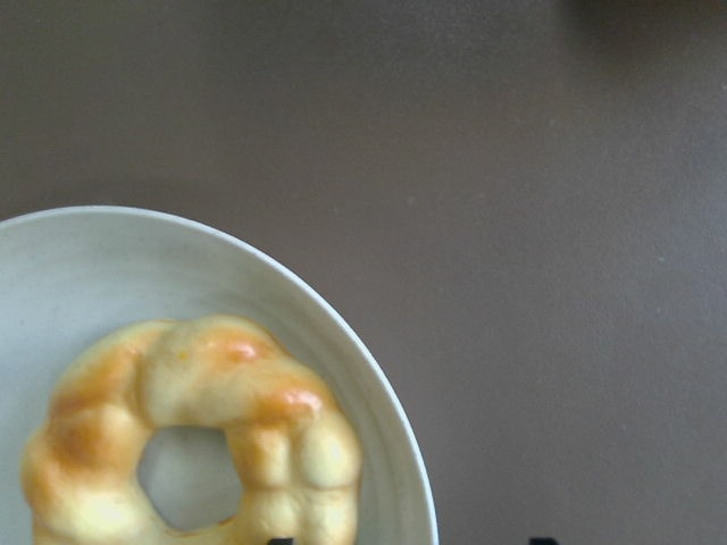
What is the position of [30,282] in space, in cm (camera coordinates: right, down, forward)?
(-11.1, 0.4, 17.4)

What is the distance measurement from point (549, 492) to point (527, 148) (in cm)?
11.5

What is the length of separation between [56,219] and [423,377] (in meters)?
0.13

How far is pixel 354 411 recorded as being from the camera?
0.543 ft

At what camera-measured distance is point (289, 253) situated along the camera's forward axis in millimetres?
182

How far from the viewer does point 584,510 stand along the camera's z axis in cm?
17.4

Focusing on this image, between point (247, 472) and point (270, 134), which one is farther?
point (270, 134)

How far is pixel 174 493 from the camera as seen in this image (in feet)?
0.57

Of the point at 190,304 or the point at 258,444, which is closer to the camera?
the point at 258,444

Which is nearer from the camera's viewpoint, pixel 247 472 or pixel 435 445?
pixel 247 472

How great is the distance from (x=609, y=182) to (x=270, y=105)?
0.383ft

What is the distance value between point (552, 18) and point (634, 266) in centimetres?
8.6

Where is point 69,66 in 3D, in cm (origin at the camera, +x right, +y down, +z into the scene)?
(-10.6, -7.3, 18.7)

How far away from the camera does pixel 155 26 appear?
18.5cm

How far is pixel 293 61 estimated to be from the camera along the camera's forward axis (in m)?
0.18

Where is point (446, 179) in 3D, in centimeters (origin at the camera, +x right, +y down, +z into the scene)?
(2.8, -3.1, 17.7)

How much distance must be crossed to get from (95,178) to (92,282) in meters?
0.04

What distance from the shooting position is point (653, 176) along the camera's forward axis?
0.17 meters

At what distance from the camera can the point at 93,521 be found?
0.15 m

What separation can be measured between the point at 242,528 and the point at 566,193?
14.5 cm

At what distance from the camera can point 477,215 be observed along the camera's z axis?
176mm
